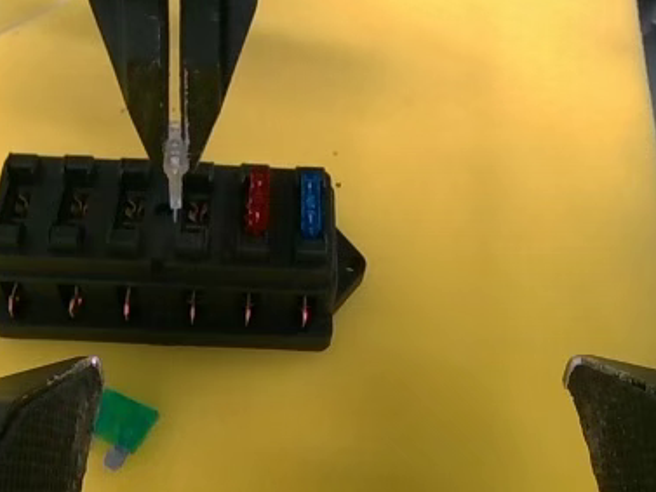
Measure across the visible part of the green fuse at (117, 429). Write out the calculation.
True size ≈ 1.6 cm
Opposite edges: (104, 458), (132, 400)
Size in the image = √((132 − 104)² + (458 − 400)²) = 64 px
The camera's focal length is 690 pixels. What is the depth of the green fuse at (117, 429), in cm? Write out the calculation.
Depth = focal length × true size / size in the image = 690 × 1.6 / 64 = 17.2 cm
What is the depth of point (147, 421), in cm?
17.7
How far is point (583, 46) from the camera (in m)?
0.265
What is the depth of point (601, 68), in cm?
25.8
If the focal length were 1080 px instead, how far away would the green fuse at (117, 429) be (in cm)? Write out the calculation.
Depth = focal length × true size / size in the image = 1080 × 1.6 / 64 = 27.0 cm
